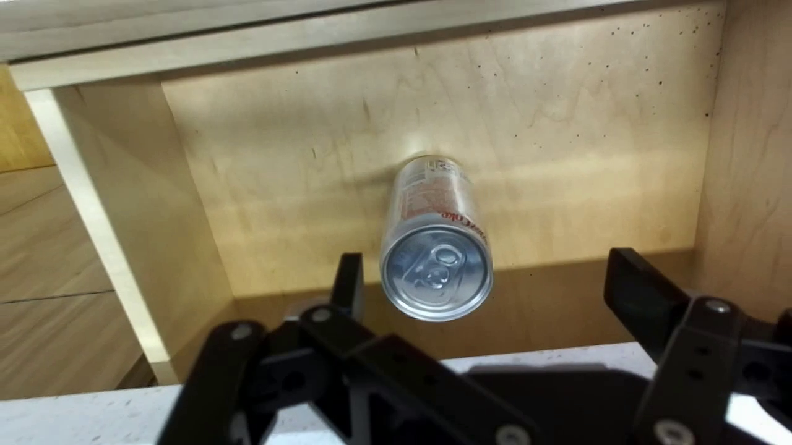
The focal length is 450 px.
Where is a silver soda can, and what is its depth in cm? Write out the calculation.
Position in the image: (435, 258)
Edges: (381, 253), (479, 226)
Apparent size = sqrt((479 - 381)**2 + (253 - 226)**2) = 102 px
Physical size ~ 4.8 cm
Depth = focal length * physical size / apparent size = 450 * 4.8 / 102 = 21.2 cm
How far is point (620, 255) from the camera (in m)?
0.15
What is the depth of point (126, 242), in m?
0.25
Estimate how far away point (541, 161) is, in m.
0.30
